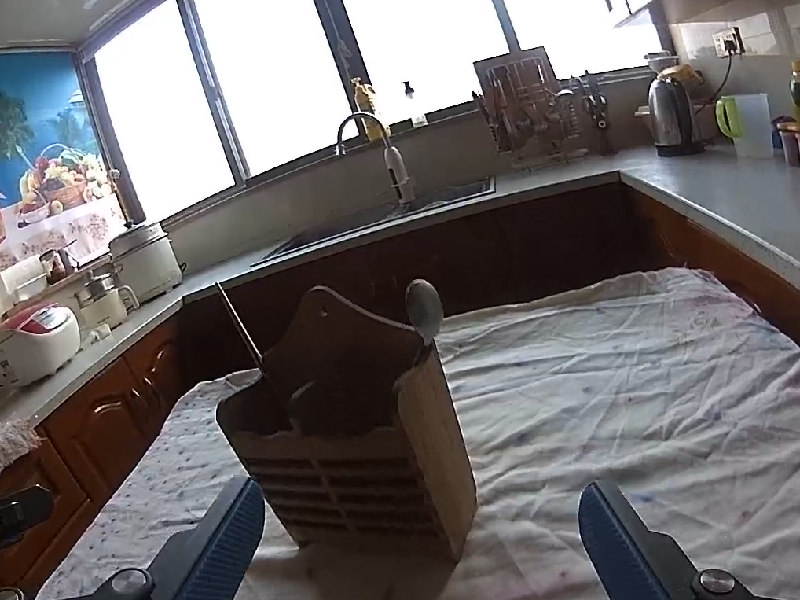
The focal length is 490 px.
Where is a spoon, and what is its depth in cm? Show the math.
Location: (424, 305)
Endpoints: (418, 279), (430, 341)
Apparent span = sqrt((430 - 418)^2 + (341 - 279)^2) = 63 px
Physical span: about 3.8 cm
Distance = focal length * physical span / apparent span = 490 * 3.8 / 63 = 29.6 cm
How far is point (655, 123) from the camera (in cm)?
114.9
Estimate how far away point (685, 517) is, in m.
0.27
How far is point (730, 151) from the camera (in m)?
1.04
